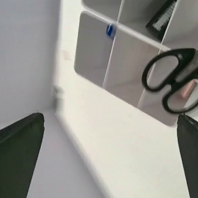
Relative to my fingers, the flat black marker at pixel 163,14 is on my right.
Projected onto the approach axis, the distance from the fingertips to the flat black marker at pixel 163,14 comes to 0.134 metres.
